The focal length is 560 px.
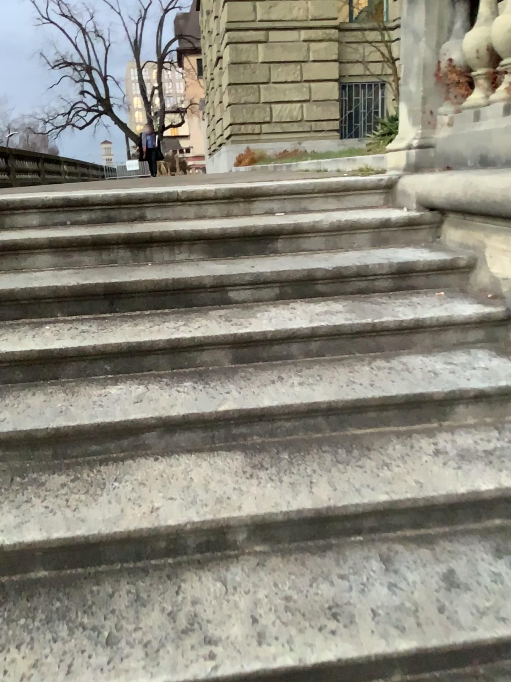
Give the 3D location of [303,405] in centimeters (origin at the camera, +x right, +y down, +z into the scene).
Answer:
(15, 22, 172)

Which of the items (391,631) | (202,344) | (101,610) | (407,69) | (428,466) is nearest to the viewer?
(391,631)

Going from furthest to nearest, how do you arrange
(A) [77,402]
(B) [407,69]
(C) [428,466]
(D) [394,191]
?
(B) [407,69] → (D) [394,191] → (A) [77,402] → (C) [428,466]

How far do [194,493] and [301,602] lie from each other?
381mm

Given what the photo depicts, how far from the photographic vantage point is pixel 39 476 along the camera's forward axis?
1.59m

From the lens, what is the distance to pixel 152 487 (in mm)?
1522

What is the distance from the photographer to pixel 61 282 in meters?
2.19

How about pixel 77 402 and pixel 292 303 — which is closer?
pixel 77 402

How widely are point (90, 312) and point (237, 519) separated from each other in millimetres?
1050

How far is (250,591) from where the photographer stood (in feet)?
4.41

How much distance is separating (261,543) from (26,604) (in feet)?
1.93

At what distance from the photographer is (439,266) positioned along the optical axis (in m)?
2.34

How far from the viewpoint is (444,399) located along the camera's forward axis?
182 centimetres

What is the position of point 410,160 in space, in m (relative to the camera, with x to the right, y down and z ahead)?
(0.84, -0.94, 3.04)

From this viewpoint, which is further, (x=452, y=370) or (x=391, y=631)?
(x=452, y=370)

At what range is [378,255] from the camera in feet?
7.45

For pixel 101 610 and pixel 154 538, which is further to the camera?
pixel 154 538

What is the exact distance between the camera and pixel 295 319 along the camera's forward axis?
2.04 m

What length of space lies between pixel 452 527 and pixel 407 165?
2.11 m

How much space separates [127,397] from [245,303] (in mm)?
621

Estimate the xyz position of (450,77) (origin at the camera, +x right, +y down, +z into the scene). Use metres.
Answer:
(0.94, -1.24, 2.72)

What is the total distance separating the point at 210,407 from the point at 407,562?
0.69m

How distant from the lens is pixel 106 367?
1969 millimetres
